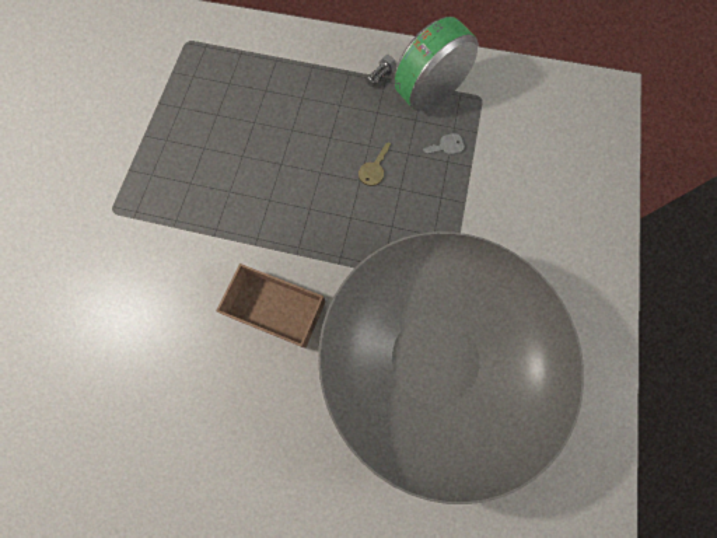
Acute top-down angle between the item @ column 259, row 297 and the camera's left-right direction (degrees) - 22°
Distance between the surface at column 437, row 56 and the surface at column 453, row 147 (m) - 0.093 meters
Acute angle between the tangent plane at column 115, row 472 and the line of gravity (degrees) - 90°
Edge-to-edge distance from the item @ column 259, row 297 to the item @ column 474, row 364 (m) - 0.022 meters
